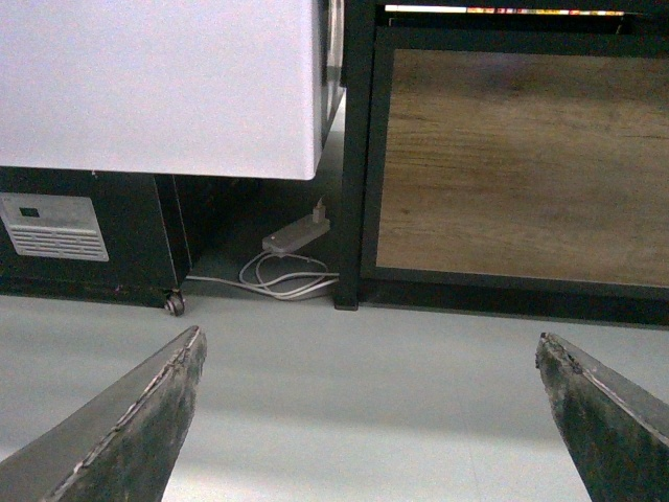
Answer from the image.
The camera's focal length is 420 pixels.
the spot at pixel [186, 384] z distance from camera = 8.8 cm.
Distance (the spot at pixel [186, 384], the spot at pixel [465, 81]) = 71.6 cm.
true distance the spot at pixel [413, 235] to the spot at pixel [647, 215] = 43.7 cm.
